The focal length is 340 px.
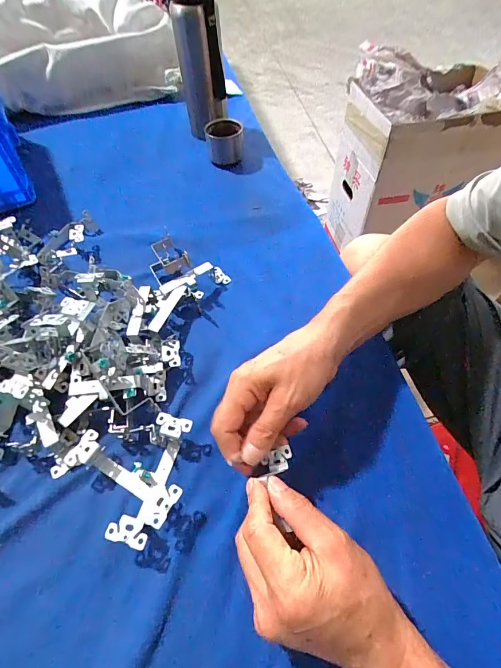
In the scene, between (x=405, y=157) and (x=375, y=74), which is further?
(x=375, y=74)

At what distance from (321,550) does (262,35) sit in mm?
2640

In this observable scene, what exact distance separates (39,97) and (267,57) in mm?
1979

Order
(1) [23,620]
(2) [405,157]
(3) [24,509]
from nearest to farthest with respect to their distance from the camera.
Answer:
(1) [23,620], (3) [24,509], (2) [405,157]

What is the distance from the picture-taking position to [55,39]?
0.590 metres

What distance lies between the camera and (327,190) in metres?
1.618

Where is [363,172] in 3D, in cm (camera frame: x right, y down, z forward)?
(32.0, -45.9, 97.6)

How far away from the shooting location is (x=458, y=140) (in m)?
0.847

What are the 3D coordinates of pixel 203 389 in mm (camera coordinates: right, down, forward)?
(-50, 60, 369)

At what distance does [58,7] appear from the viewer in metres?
0.600

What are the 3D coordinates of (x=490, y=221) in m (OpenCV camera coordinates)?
(0.229, -0.108, 0.328)

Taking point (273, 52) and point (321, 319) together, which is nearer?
point (321, 319)

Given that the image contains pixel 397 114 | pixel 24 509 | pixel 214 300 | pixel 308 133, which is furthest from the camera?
pixel 308 133

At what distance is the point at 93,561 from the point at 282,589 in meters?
0.175

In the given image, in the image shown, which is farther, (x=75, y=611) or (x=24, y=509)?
(x=24, y=509)

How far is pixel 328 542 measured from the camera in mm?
230

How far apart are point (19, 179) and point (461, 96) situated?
3.761 ft

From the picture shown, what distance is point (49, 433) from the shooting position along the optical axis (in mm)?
310

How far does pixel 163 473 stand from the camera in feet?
1.049

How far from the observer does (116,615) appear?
26.5cm

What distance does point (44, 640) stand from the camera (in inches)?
10.18

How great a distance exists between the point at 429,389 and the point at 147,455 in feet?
1.171

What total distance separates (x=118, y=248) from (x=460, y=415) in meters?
0.506
